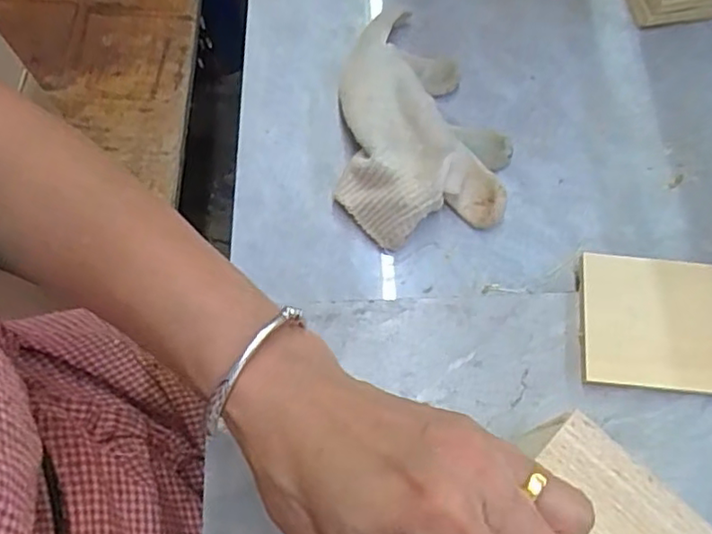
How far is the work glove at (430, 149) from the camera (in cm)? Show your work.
Edges: (394, 7), (394, 251)
True span ≈ 15.1 cm
Span in the image = 251 - 7 = 244 px
Focal length ≈ 640 px
Distance from the camera = focal length * true span / span in the image = 640 * 15.1 / 244 = 39.6 cm
